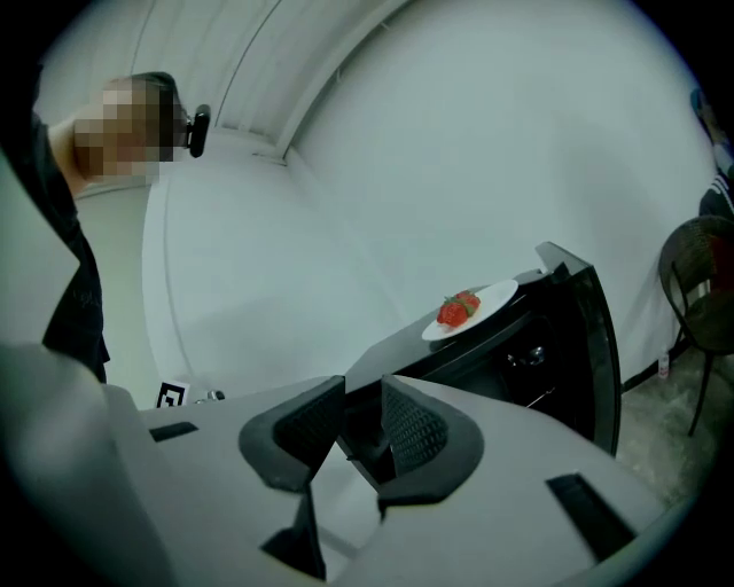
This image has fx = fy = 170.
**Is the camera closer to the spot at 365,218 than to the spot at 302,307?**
No

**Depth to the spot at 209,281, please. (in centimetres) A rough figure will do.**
55

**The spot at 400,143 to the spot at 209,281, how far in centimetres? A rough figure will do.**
114

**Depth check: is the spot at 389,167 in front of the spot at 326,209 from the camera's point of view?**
Yes

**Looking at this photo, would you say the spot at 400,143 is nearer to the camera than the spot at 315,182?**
Yes

